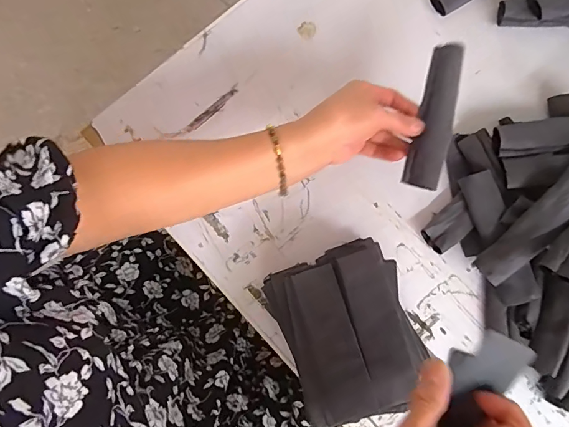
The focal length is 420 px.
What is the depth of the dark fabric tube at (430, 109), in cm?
43.3
